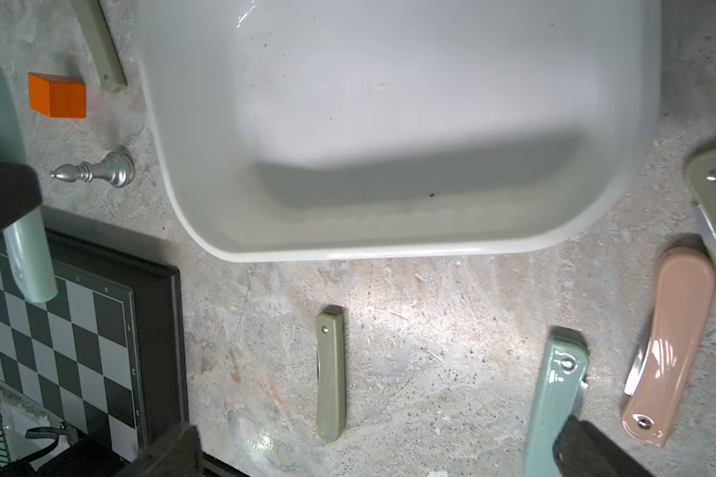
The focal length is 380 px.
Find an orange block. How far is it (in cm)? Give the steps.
Location: (58, 94)
Edge pixels: (29, 94), (84, 96)
Apparent span = sqrt((84 - 29)^2 + (96 - 94)^2) = 55 px
True span: about 4.7 cm
Depth = focal length * true span / apparent span = 380 * 4.7 / 55 = 32.5 cm
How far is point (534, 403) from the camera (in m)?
0.23
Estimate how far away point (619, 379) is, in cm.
20.5
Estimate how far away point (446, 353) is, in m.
0.24
